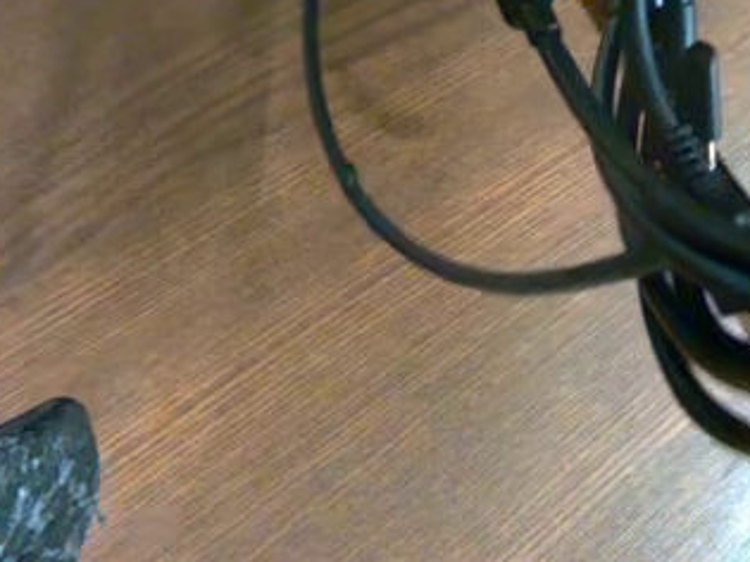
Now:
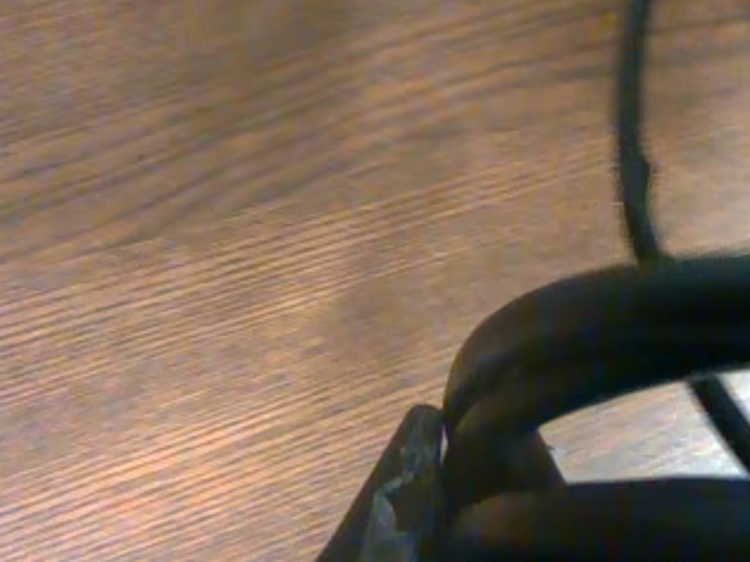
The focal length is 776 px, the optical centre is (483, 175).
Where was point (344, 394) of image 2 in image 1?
[187, 394]
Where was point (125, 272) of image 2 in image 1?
out of view
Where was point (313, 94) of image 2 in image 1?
[91, 148]
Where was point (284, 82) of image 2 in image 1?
[62, 145]
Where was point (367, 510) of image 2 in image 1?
on the gripper
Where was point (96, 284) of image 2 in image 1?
out of view
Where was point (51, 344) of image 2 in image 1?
out of view
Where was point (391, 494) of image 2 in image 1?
on the gripper
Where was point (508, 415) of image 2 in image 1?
on the gripper
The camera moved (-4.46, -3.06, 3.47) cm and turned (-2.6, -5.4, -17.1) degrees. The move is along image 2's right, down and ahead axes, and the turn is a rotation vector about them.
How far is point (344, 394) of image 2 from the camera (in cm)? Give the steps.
Same point in image 1: (187, 394)
Lens distortion: small
Corrected for the turn = (187, 394) rotated by (2.6, 5.4, 17.1) degrees = (226, 269)
Disparity in y = 269 − 394 = -125 px
Pixels from centre = 269 − 175 = 94 px
Depth = (focal length × move down − pixels from centre × move ahead) / disparity = (776 × (-3.06) − 94 × 3.47) / (-125) = (-2374.56 − 326.18) / (-125) = -2700.74 / (-125) = 21.6 cm
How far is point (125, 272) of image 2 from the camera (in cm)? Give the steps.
Same point in image 1: out of view, so can't triangulate
Depth ≈ 20.9 cm
